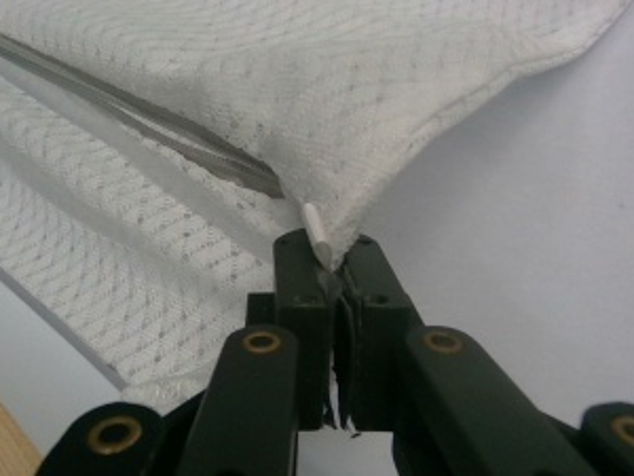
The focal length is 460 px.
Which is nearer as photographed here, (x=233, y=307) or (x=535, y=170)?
(x=233, y=307)

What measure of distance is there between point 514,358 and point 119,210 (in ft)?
0.474

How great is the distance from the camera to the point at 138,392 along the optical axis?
0.132 metres

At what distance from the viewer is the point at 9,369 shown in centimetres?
15.6

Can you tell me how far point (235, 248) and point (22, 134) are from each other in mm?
108

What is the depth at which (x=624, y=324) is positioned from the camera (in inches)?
6.21

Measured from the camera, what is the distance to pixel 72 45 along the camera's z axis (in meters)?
0.184

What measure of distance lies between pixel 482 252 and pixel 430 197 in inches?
1.11

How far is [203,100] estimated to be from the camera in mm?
161

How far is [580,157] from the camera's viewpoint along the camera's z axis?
0.611 ft

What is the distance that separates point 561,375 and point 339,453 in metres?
0.075

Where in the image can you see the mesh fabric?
(153, 117)

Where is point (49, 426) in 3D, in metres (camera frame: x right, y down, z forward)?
(-0.090, 0.064, 0.147)

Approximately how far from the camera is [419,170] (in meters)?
0.186

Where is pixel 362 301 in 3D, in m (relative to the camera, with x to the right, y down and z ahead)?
(0.007, 0.011, 0.078)

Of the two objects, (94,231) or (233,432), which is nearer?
(233,432)

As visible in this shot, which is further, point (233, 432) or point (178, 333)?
point (178, 333)

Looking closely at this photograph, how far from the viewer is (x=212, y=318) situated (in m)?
0.145
